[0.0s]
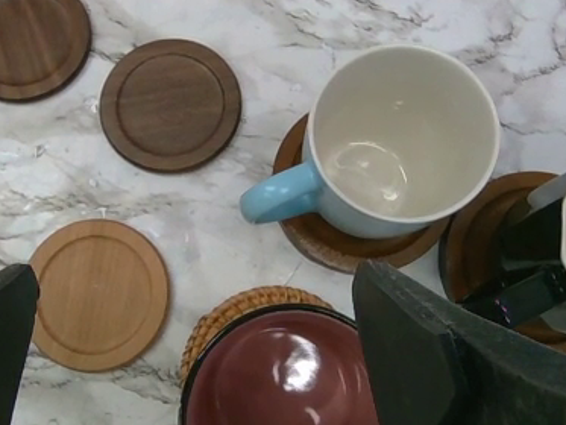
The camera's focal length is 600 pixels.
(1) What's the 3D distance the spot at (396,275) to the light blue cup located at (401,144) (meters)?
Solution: Just about 0.230 m.
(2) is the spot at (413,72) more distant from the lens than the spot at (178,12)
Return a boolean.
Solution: false
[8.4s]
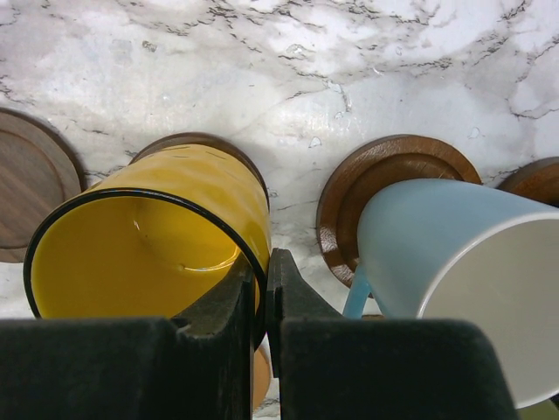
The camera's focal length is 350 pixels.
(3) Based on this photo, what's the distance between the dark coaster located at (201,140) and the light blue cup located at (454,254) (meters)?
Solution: Around 0.142 m, point to point.
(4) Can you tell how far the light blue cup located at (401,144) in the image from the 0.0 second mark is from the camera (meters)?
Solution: It's roughly 0.352 m from the lens.
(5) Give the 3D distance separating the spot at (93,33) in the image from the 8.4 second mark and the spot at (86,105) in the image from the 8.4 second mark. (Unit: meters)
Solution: Around 0.038 m, point to point.
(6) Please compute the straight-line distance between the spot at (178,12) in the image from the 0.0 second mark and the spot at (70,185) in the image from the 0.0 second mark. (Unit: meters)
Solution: It's about 0.136 m.
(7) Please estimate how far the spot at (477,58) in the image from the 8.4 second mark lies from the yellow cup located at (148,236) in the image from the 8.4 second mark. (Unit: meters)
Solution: Estimated: 0.218 m.
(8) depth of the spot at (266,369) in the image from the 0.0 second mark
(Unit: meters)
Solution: Looks like 0.338 m.
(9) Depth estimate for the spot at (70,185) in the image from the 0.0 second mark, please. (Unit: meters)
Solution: Roughly 0.364 m from the viewpoint.
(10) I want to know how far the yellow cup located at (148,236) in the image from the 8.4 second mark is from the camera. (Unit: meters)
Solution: Looks like 0.186 m.
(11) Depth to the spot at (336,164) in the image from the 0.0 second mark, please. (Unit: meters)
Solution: Around 0.371 m.
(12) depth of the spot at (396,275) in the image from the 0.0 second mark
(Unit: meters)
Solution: Looks like 0.132 m.
